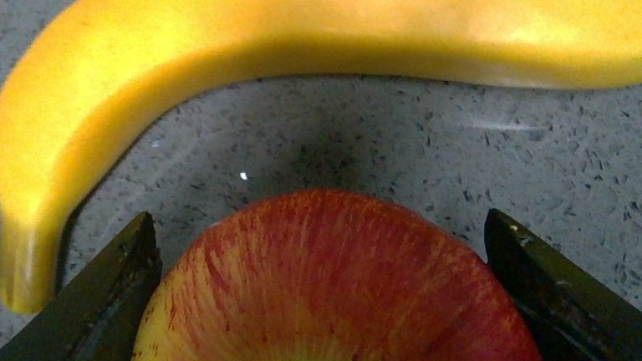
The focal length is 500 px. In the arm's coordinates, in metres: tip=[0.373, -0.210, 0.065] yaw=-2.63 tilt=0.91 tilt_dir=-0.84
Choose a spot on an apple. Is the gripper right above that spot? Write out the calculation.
Apple: at (320, 296)
Going straight down, the gripper lands at: (309, 218)
Offset right in the image ~ 0.006 m
Offset up in the image ~ -0.015 m
Image right, in the arm's axes = (cos(yaw), sin(yaw)) = (cos(-2.63), sin(-2.63)) = (-0.872, -0.490)
Image up, in the arm's axes = (-sin(yaw), cos(yaw)) = (0.490, -0.872)
Move = offset right * image right + offset up * image up = 0.006 * (-0.872, -0.490) + (-0.015) * (0.490, -0.872) = (-0.013, 0.010) m
Goal = tip + move = (0.373, -0.210) + (-0.013, 0.010) = (0.360, -0.200) m
Distance to move = sqrt((-0.013)**2 + 0.010**2) = 0.016 m
Lined up (within 0.02 m)? 0.016 < 0.02, so yes
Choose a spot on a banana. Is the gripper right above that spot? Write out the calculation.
Banana: at (480, 6)
Going straight down, the gripper lands at: (309, 218)
Offset right in the image ~ 0.039 m
Offset up in the image ~ 0.048 m
Image right, in the arm's axes = (cos(yaw), sin(yaw)) = (cos(-2.63), sin(-2.63)) = (-0.872, -0.490)
Image up, in the arm's axes = (-sin(yaw), cos(yaw)) = (0.490, -0.872)
Move = offset right * image right + offset up * image up = 0.039 * (-0.872, -0.490) + 0.048 * (0.490, -0.872) = (-0.010, -0.061) m
Goal = tip + move = (0.373, -0.210) + (-0.010, -0.061) = (0.363, -0.271) m
Distance to move = sqrt((-0.010)**2 + (-0.061)**2) = 0.062 m
Lined up (within 0.02 m)? 0.062 >= 0.02, so no
